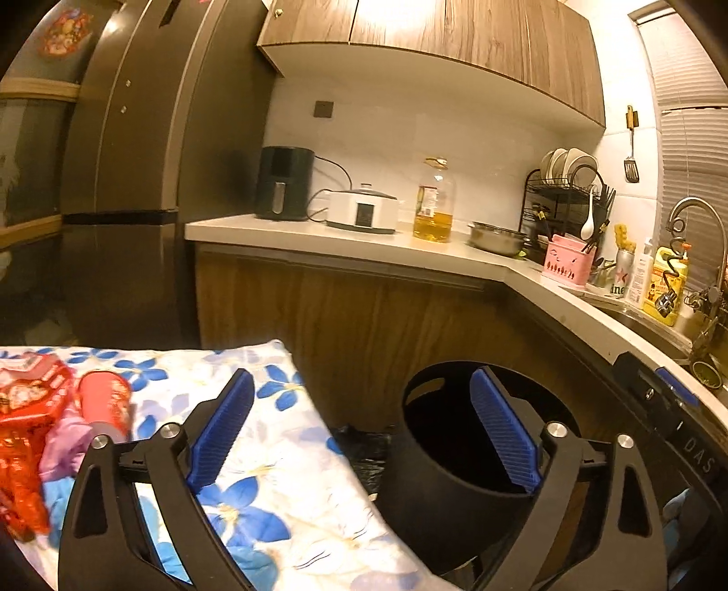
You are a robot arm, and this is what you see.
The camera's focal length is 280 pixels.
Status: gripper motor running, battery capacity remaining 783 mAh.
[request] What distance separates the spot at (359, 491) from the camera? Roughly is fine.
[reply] 243 millimetres.
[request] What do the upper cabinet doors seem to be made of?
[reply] Wood or wood-look board
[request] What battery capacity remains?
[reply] The remaining battery capacity is 783 mAh.
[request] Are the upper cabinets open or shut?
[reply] Shut
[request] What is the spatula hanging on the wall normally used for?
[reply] It is used for turning and lifting food while cooking.
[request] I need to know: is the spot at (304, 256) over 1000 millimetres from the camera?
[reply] Nope.
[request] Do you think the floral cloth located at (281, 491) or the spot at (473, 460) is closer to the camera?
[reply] The floral cloth located at (281, 491).
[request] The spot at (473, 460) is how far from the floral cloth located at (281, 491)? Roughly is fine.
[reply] 308 millimetres.
